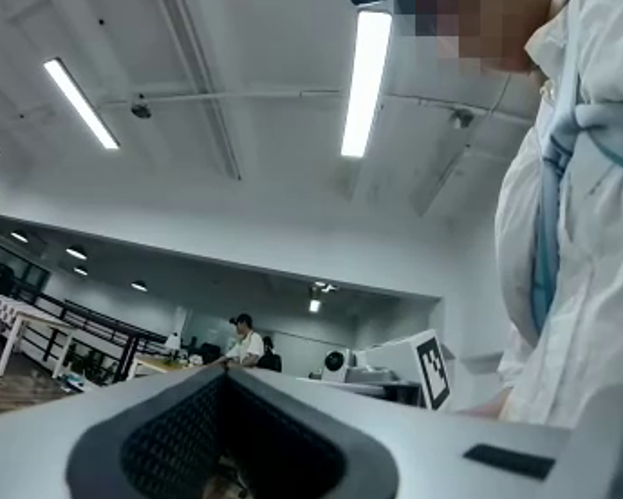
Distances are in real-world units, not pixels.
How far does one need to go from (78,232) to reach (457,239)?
5012mm

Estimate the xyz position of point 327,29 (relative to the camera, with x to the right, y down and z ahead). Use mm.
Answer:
(233, -1682, 1828)

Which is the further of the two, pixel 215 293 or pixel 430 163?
pixel 215 293

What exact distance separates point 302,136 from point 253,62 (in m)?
0.937

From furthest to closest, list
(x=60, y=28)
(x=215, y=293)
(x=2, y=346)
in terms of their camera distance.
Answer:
1. (x=215, y=293)
2. (x=2, y=346)
3. (x=60, y=28)

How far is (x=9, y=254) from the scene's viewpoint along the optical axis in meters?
3.437

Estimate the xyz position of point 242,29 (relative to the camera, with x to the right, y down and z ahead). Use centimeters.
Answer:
(-43.8, -179.2, 180.4)

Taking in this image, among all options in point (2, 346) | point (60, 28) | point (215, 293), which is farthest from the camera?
point (215, 293)

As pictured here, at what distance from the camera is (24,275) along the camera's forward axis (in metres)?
3.506

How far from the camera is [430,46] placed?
1842 millimetres

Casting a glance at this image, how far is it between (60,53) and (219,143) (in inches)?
88.21

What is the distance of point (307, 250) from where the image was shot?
3.108 m

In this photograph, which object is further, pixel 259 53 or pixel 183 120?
pixel 183 120

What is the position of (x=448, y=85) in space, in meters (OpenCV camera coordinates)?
(1.230, -1.325, 2.122)

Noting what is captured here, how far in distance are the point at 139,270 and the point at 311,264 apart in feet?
11.077

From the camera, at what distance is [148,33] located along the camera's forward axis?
70.67 inches

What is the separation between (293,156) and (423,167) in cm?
142.2

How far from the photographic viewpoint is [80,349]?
9.597 ft

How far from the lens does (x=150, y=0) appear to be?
1525 millimetres

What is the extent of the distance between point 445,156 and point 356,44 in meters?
1.722

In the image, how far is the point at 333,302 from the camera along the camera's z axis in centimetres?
520.0

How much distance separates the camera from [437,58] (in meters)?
1.925

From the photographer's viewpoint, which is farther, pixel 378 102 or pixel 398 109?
pixel 398 109
